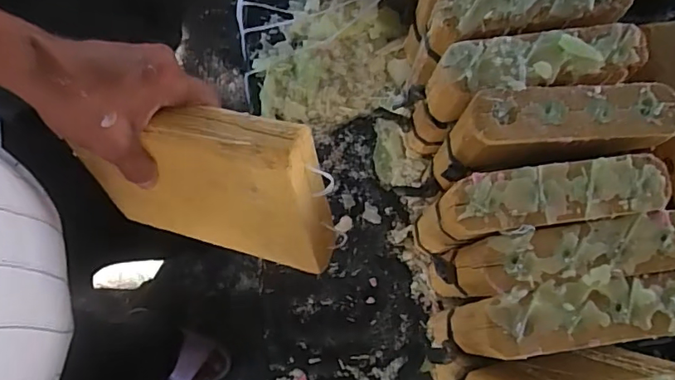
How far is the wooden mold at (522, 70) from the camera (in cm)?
44.3
